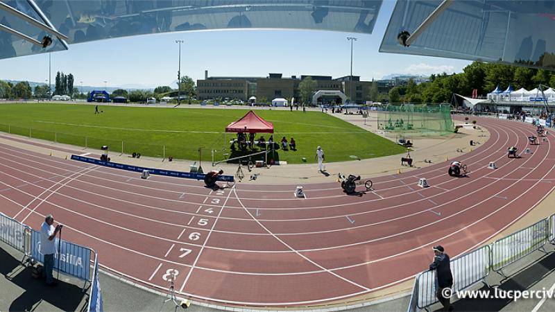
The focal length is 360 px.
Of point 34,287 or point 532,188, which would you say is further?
point 532,188

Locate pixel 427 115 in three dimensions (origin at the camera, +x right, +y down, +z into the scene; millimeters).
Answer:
(18619, -5054, 44469)

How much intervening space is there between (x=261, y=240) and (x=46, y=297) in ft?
20.6

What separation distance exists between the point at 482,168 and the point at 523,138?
22.6 metres

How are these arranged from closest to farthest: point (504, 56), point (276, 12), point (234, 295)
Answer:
point (276, 12)
point (504, 56)
point (234, 295)

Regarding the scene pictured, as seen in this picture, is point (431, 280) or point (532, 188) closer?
point (431, 280)

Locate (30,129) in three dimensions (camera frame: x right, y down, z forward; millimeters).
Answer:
(-26083, -2817, 37656)

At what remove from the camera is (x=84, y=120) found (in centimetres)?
5028

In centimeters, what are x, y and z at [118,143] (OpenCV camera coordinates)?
(-1421, -115, 3188)

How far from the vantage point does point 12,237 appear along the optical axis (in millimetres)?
9391

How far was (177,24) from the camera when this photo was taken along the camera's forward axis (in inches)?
110

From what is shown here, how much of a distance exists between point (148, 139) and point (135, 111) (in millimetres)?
39498

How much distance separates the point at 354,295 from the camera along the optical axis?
8.66 m

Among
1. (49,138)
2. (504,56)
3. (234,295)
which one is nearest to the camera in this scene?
(504,56)

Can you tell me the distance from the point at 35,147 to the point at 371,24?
117 feet

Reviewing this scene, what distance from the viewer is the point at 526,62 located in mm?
3246

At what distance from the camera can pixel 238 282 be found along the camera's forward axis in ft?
30.1

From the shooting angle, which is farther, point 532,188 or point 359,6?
point 532,188

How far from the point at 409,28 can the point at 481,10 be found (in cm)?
65

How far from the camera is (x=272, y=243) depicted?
11.8 metres

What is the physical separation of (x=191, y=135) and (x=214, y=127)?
717cm

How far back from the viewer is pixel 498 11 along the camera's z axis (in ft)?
10.0

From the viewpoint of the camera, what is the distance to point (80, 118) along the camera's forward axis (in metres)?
53.1
